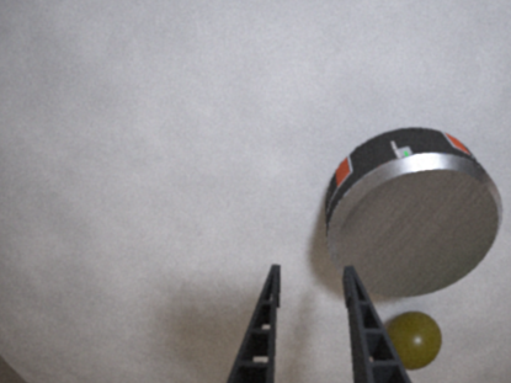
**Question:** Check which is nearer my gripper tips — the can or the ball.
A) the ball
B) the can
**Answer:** B) the can

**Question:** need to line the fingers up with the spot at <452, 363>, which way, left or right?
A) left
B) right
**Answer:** B) right

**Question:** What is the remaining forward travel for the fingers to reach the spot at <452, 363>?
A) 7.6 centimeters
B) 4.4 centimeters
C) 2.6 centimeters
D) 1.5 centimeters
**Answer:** B) 4.4 centimeters

